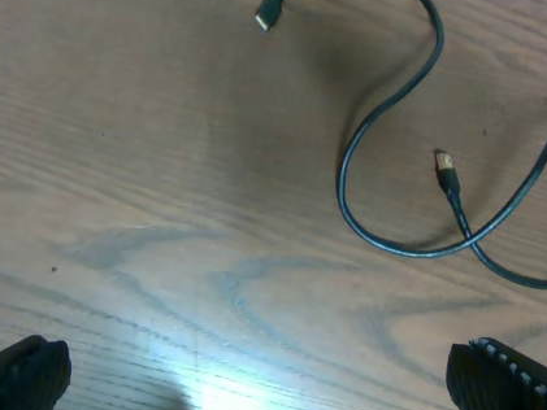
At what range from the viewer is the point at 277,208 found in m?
0.319

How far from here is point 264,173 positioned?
0.322 m

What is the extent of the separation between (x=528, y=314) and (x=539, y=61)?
203mm

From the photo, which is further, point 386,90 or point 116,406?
point 386,90

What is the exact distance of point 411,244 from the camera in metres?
0.323

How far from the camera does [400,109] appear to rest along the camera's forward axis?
33.4 centimetres

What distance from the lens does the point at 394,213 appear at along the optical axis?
324 millimetres

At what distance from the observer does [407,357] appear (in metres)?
0.313

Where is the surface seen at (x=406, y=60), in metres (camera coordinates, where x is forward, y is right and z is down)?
(0.340, 0.105, -0.115)

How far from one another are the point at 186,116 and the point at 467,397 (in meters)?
0.279

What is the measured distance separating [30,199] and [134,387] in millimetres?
159

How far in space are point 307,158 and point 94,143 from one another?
0.162 meters

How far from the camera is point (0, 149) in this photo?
0.311 m

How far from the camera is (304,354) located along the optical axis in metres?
0.308

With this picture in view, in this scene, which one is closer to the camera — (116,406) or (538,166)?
(116,406)

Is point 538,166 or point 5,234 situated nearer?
point 5,234

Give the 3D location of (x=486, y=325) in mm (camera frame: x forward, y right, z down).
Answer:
(319, 161, 91)

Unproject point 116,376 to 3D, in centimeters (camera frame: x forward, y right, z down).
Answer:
(29.8, -11.4, 12.5)

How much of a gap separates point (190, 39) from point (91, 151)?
116mm

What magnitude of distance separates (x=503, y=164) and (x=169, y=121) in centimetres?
26.2

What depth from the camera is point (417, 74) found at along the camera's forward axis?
33.9 cm
